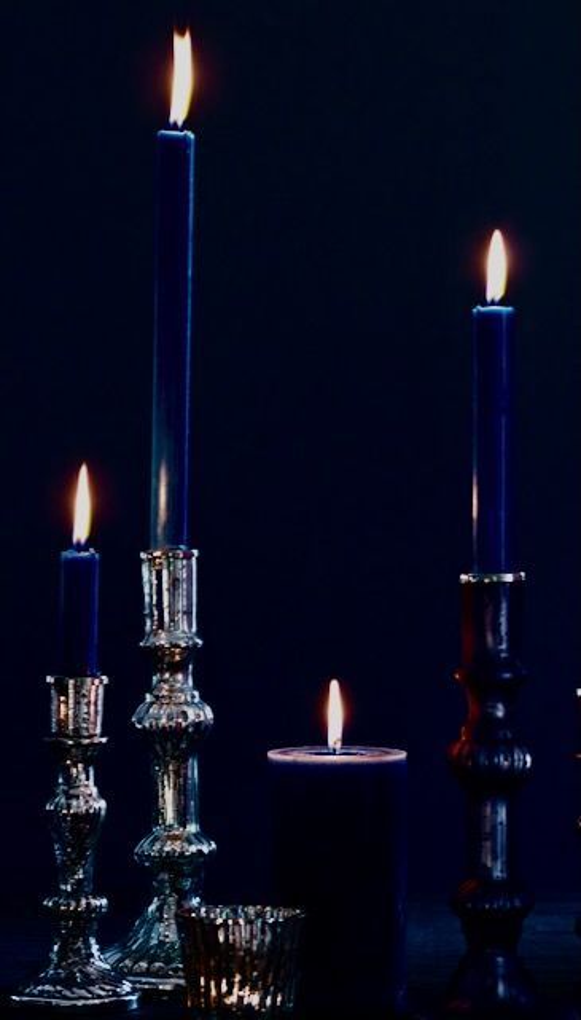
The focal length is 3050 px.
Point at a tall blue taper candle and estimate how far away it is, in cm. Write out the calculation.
Pixel: (171, 316)
Opposite edges: (166, 545), (180, 39)
Size in pixels = sqrt((180 - 166)**2 + (545 - 39)**2) = 506 px
Actual size ~ 30.3 cm
Depth = focal length * actual size / size in pixels = 3050 * 30.3 / 506 = 182.6 cm
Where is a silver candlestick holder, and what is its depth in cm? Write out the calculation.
Pixel: (171, 772)
Opposite edges: (161, 992), (177, 549)
Size in pixels = sqrt((177 - 161)**2 + (992 - 549)**2) = 443 px
Actual size ~ 26.5 cm
Depth = focal length * actual size / size in pixels = 3050 * 26.5 / 443 = 182.4 cm
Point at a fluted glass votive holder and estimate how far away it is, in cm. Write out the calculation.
Pixel: (241, 960)
Opposite edges: (182, 952), (296, 966)
Size in pixels = sqrt((296 - 182)**2 + (966 - 952)**2) = 115 px
Actual size ~ 6.3 cm
Depth = focal length * actual size / size in pixels = 3050 * 6.3 / 115 = 167.1 cm
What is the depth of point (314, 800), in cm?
172.3
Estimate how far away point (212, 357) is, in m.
2.23
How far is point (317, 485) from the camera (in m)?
2.22
